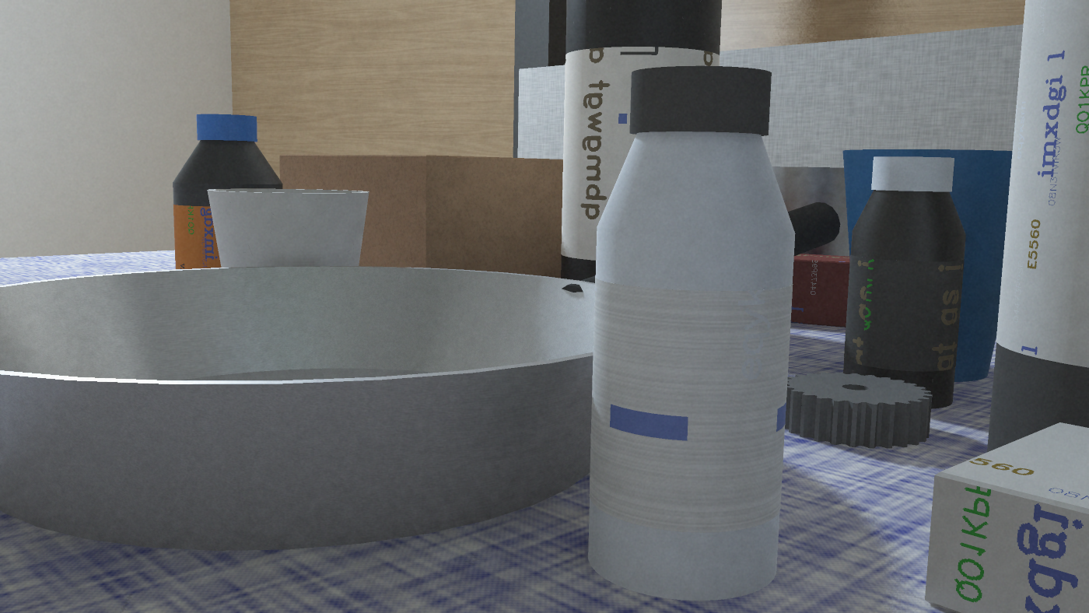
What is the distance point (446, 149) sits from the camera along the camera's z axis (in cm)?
356.1

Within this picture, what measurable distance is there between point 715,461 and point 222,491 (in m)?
0.108

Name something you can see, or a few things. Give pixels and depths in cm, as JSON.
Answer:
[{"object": "bottle", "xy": [907, 277], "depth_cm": 36.8}, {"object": "pan", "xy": [299, 431], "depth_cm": 20.5}]

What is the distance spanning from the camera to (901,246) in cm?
36.8

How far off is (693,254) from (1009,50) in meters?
0.804

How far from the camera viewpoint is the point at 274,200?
423mm

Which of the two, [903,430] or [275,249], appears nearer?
[903,430]

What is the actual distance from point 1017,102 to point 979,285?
5.94 inches

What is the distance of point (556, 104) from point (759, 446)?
110.8 centimetres

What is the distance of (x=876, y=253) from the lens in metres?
0.374

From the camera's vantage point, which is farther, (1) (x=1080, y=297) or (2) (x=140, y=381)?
(1) (x=1080, y=297)

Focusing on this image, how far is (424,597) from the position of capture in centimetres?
20.2

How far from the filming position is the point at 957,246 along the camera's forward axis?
370 mm

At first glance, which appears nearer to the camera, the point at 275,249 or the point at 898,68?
the point at 275,249

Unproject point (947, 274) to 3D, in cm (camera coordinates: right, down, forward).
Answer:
(15.4, -1.2, 36.9)

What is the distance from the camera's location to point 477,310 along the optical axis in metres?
0.411

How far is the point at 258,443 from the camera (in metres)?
0.206

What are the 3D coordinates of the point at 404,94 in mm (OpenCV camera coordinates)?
(-524, -791, 3599)
